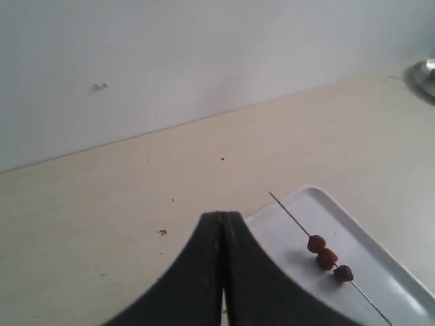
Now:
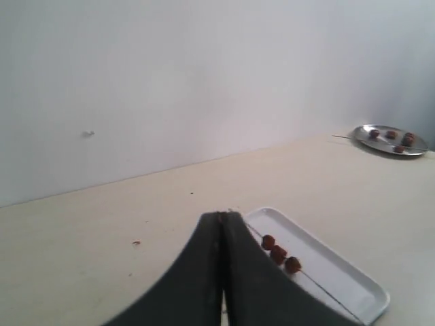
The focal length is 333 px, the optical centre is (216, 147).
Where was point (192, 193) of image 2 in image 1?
[223, 158]
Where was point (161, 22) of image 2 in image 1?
out of view
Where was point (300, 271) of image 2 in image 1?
[351, 282]
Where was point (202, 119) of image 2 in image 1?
[239, 64]
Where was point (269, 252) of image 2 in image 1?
[315, 256]
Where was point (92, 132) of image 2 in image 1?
[104, 84]
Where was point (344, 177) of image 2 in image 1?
[400, 141]
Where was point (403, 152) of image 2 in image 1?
out of view
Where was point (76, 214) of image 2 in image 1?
[89, 185]
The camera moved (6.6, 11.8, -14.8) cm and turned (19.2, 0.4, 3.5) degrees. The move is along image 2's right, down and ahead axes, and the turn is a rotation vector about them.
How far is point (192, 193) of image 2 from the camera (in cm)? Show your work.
In image 1: (223, 158)
Lens distortion: small
Corrected for the turn = (223, 158) rotated by (-19.2, -0.4, -3.5) degrees = (225, 275)
Disparity in y = 275 − 193 = 82 px
Pixels from centre = 275 − 147 = 128 px
Depth = (focal length × move down − pixels from centre × move ahead) / disparity = (333 × 11.8 − 128 × (-14.8)) / 82 = (3929.4 − (-1894.4)) / 82 = 5823.8 / 82 = 71.0 cm
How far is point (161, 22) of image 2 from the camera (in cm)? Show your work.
In image 1: out of view, so can't triangulate
Depth by eye ≈ 61.6 cm
